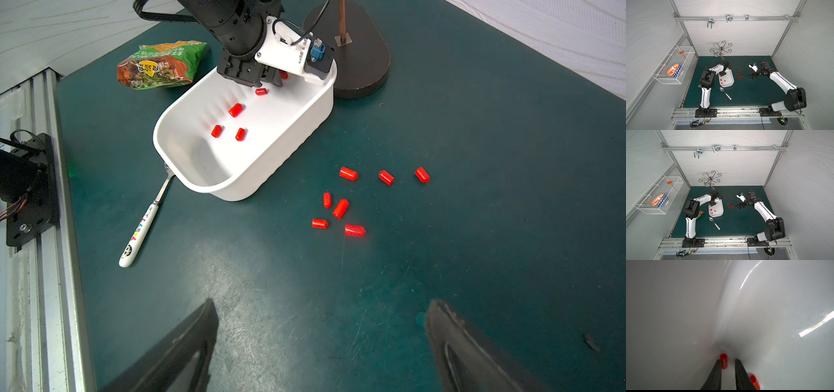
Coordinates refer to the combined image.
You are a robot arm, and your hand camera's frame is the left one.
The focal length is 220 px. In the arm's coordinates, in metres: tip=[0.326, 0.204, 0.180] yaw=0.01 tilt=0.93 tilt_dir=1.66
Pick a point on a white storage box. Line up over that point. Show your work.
White storage box: pixel (271, 162)
Going straight down, the gripper lands at: (333, 312)
Gap right in the picture ≈ -0.078 m
Gap up in the picture ≈ 0.169 m
Picture right, in the arm's axes = (cos(yaw), sin(yaw)) = (cos(0.01), sin(0.01)) = (1.000, 0.010)
Picture up, in the arm's axes = (-sin(yaw), cos(yaw)) = (-0.010, 1.000)
Move = gap right × picture right + gap up × picture up = -0.078 × (1.000, 0.010) + 0.169 × (-0.010, 1.000) = (-0.080, 0.168) m
New position = tip + move = (0.326, 0.204) + (-0.080, 0.168) = (0.246, 0.372) m
Length of the move = √((-0.080)² + 0.168²) = 0.186 m
Lined up before the move (within 0.02 m)? 0.186 ≥ 0.02, so no
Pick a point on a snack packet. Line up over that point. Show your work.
Snack packet: pixel (162, 64)
Going straight down, the gripper lands at: (333, 312)
Gap right in the picture ≈ -0.275 m
Gap up in the picture ≈ 0.340 m
Picture right, in the arm's axes = (cos(yaw), sin(yaw)) = (cos(0.01), sin(0.01)) = (1.000, 0.010)
Picture up, in the arm's axes = (-sin(yaw), cos(yaw)) = (-0.010, 1.000)
Move = gap right × picture right + gap up × picture up = -0.275 × (1.000, 0.010) + 0.340 × (-0.010, 1.000) = (-0.278, 0.337) m
New position = tip + move = (0.326, 0.204) + (-0.278, 0.337) = (0.048, 0.541) m
Length of the move = √((-0.278)² + 0.337²) = 0.437 m
Lined up before the move (within 0.02 m)? 0.437 ≥ 0.02, so no
